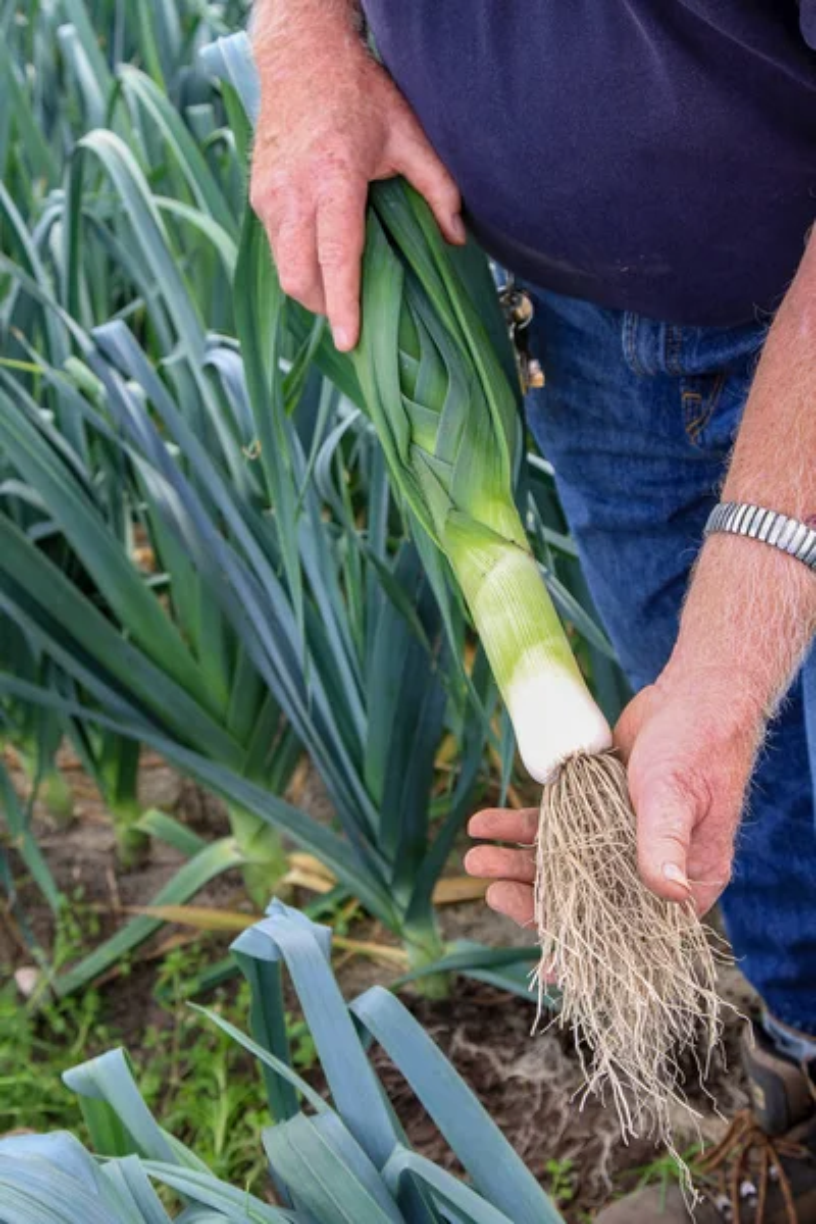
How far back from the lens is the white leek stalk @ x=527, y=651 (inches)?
46.4 inches

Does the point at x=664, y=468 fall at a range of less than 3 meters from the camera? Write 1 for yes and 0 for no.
1

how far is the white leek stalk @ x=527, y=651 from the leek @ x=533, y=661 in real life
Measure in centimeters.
0.8 centimeters

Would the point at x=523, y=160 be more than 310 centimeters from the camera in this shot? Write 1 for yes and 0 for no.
0

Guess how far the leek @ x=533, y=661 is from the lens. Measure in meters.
1.174 meters

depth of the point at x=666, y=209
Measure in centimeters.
122.1 centimeters

